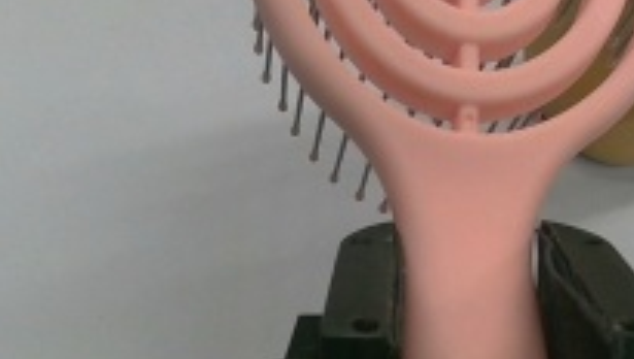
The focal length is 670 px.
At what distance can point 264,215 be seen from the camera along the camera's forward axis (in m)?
0.207

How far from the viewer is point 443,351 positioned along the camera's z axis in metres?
0.079

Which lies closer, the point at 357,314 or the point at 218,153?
the point at 357,314

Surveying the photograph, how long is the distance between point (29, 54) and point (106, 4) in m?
0.034

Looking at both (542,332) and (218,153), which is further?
(218,153)

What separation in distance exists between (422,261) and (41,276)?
0.142 metres

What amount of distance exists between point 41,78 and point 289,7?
176 millimetres

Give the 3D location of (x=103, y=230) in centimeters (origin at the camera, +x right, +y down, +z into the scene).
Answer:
(-6.1, 1.5, 20.2)

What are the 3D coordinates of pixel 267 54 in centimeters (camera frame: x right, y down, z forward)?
(-1.6, -4.3, 24.5)

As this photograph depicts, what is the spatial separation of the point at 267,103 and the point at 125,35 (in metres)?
0.059

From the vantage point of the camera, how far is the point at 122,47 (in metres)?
0.248

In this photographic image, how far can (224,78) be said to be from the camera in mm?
241

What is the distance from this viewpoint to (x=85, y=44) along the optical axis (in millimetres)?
249

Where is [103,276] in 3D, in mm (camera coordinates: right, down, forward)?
(-58, 28, 193)

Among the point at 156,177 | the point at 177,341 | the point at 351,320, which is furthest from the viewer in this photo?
the point at 156,177

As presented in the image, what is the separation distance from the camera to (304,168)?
0.715 feet

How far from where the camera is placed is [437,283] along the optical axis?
81 millimetres

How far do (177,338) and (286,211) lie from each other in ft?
0.164

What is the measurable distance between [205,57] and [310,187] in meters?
0.067

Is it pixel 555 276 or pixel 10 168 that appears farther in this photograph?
pixel 10 168

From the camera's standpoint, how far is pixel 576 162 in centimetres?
22.3

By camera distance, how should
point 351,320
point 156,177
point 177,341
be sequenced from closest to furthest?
1. point 351,320
2. point 177,341
3. point 156,177

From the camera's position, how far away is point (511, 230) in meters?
0.083
